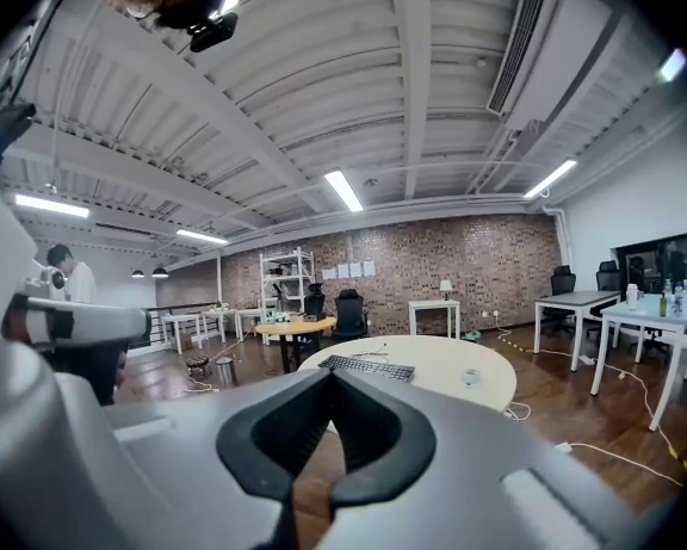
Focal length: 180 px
Find the depth of the point at (198, 374). Give it in feet. A rough figure will do.
approx. 6 feet
What's the camera's distance to the point at (328, 240)? Give it in feet. A rough figure will do.
approx. 13 feet
Camera distance of the point at (407, 147)? Give it in feet. A rough figure will do.
approx. 6 feet
Estimate how far the point at (328, 240) lies from the keyboard located at (369, 366) in the physical scene. Give it in feet. A rough figure will do.
approx. 11 feet
